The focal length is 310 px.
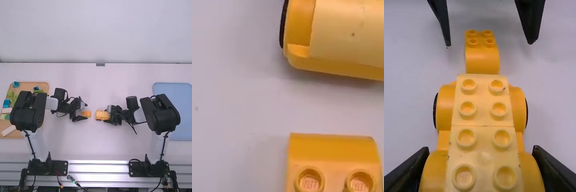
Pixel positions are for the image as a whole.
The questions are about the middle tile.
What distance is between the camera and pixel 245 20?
0.542 feet

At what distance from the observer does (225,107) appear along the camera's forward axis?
0.140 metres

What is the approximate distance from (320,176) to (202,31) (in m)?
0.103

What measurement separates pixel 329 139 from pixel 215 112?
0.181 ft

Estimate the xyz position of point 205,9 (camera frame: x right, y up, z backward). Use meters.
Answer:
(-0.046, 0.048, -0.170)

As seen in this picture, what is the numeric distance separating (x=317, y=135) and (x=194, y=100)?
6.2 centimetres

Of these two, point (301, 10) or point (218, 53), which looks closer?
point (301, 10)

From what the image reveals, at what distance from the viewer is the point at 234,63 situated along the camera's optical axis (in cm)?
15.1

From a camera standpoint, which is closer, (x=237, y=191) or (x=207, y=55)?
(x=237, y=191)

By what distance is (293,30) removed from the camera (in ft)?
0.422

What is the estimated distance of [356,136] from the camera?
0.114 m

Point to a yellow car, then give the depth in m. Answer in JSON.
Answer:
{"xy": [353, 27], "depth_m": 0.119}

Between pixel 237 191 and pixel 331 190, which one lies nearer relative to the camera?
pixel 331 190

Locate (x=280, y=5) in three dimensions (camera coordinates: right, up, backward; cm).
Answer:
(-0.4, 5.2, -17.1)

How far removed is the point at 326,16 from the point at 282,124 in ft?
0.164

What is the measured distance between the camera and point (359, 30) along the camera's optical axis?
0.390ft

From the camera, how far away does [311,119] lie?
13.6cm

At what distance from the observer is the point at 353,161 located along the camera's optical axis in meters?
0.102
